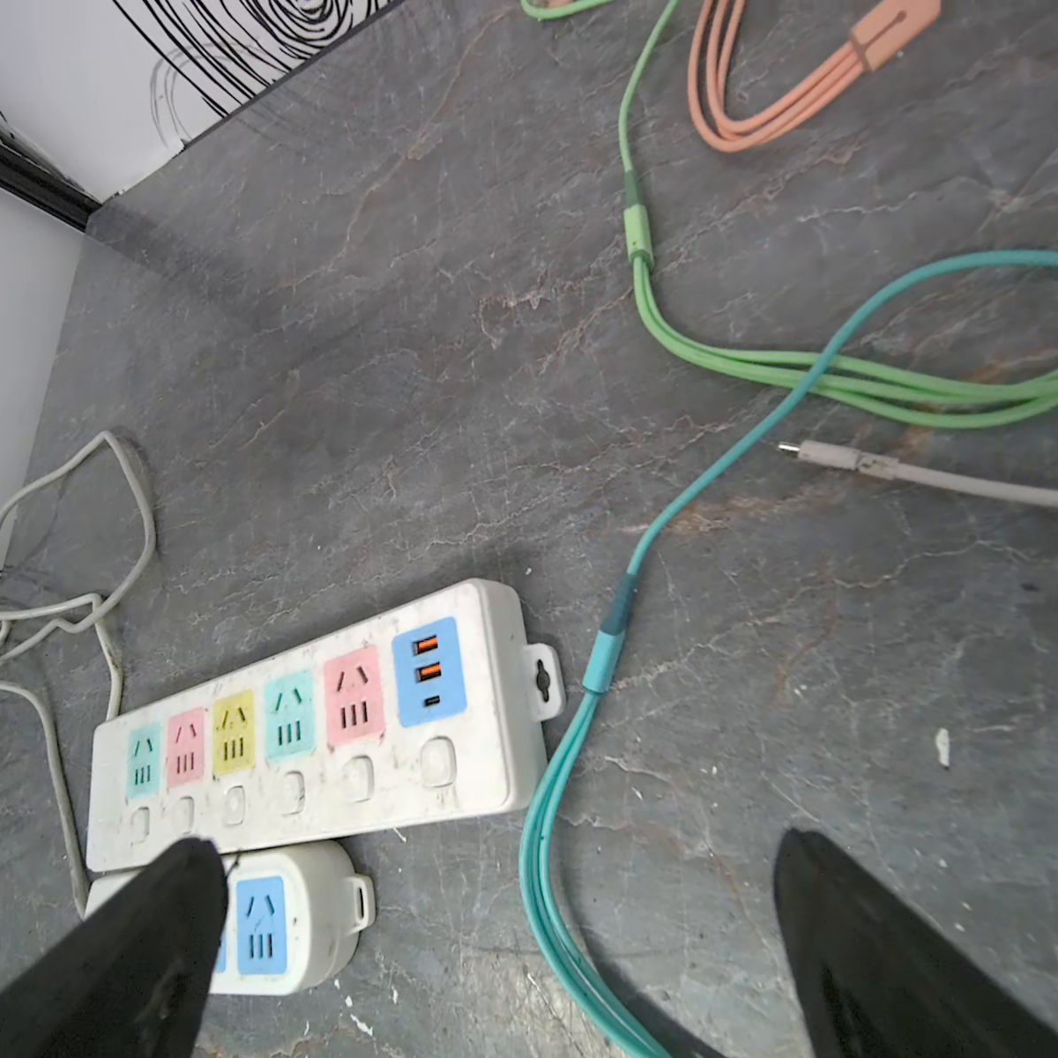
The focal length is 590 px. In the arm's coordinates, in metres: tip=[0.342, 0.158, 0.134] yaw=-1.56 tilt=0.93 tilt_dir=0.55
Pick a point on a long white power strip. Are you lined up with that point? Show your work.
Long white power strip: at (377, 729)
Going straight down, the gripper lands at: (705, 787)
Error right in the picture: about -0.120 m
Error up in the picture: about 0.015 m
Picture right, in the arm's axes = (cos(yaw), sin(yaw)) = (cos(-1.56), sin(-1.56)) = (0.011, -1.000)
Picture up, in the arm's axes = (-sin(yaw), cos(yaw)) = (1.000, 0.011)
Move = error right * picture right + error up * picture up = -0.120 * (0.011, -1.000) + 0.015 * (1.000, 0.011) = (0.014, 0.120) m
Target = tip + move = (0.342, 0.158) + (0.014, 0.120) = (0.356, 0.278) m
Length of the move = sqrt(0.014^2 + 0.120^2) = 0.121 m
Lined up (within 0.02 m)? 0.121 >= 0.02, so no
